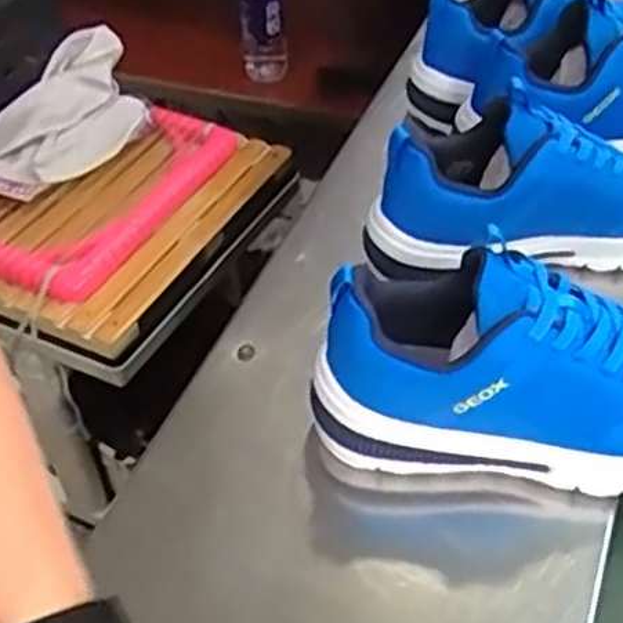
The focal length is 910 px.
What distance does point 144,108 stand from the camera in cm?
112.2

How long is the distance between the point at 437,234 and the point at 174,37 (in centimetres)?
104.6

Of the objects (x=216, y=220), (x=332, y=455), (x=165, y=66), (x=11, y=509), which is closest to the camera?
(x=11, y=509)

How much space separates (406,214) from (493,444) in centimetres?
16.3

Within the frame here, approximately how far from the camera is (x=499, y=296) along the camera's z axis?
445 mm

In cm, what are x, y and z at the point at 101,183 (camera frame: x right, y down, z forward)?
(-24.6, -15.1, 109.5)

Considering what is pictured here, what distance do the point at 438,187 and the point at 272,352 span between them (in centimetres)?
14.7

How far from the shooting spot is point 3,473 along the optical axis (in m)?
0.304

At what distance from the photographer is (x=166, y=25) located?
59.31 inches

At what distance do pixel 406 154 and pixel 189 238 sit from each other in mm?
509

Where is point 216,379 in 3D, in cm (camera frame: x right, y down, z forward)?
(-6.0, 4.3, 57.5)

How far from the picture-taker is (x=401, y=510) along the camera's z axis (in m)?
0.540

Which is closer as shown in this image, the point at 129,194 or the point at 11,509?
the point at 11,509

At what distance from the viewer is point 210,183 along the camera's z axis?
3.604 feet

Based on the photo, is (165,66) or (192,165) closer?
(192,165)

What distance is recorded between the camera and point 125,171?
1.097 metres

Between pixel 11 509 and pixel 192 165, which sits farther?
pixel 192 165

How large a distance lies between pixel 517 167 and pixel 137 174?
24.96 inches

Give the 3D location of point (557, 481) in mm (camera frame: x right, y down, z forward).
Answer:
(136, 94, 492)

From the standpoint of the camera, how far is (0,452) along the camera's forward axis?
1.007 ft

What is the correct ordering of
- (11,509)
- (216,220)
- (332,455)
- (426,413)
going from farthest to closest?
(216,220), (332,455), (426,413), (11,509)

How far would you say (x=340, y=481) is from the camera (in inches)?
20.82

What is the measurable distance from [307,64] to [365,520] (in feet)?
4.056
